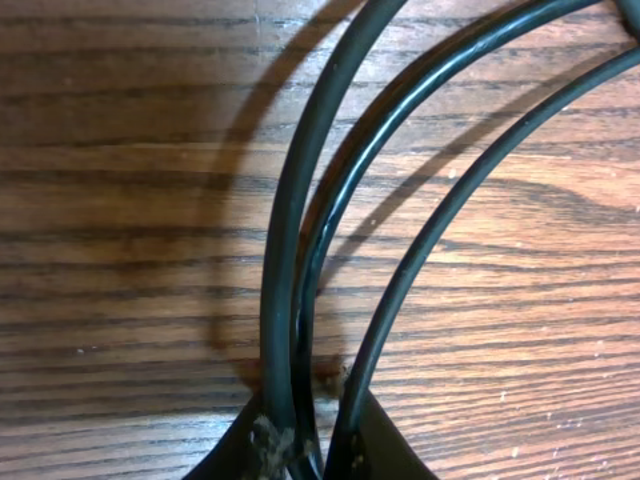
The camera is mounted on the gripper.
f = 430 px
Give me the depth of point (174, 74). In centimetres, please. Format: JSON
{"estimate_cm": 7.1}
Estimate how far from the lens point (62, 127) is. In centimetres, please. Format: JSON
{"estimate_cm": 6.9}
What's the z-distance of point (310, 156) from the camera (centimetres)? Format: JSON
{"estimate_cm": 7.5}
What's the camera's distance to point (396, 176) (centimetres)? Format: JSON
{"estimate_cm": 8.7}
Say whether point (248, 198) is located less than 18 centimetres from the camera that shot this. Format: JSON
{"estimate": true}
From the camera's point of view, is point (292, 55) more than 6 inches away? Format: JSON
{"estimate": false}
